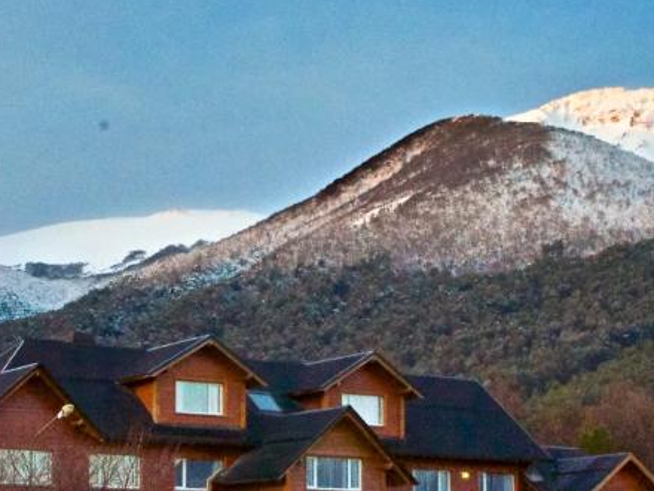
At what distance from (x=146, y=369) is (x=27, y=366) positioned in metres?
3.51

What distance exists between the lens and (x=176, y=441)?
40.4 m

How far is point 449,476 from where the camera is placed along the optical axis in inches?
1814

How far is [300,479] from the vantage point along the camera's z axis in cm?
4046

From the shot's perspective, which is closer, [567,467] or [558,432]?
[567,467]

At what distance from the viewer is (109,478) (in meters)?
30.9

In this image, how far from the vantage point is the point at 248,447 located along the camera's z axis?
42320 mm

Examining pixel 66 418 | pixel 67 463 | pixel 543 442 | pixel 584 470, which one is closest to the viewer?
pixel 67 463

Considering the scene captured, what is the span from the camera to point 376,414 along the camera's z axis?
4545 centimetres

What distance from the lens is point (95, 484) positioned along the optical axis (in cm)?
3823

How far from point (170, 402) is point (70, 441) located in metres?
3.60

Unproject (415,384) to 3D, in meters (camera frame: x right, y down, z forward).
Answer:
(2.59, 4.08, 48.86)

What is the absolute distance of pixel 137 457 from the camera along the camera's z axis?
3836 centimetres

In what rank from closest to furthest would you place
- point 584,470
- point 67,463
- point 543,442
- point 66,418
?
point 67,463, point 66,418, point 584,470, point 543,442

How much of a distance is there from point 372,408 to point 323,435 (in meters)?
5.07

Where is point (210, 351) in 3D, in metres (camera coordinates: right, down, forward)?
(-2.97, 2.71, 42.38)

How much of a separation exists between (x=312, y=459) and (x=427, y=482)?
19.1 ft

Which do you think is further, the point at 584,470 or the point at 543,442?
the point at 543,442

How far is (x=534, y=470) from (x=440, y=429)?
3712 mm

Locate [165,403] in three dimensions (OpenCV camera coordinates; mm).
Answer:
(-4032, 3959, 41554)

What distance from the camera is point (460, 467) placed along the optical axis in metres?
46.3

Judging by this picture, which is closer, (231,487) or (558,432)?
(231,487)

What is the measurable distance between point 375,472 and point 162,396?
567 centimetres
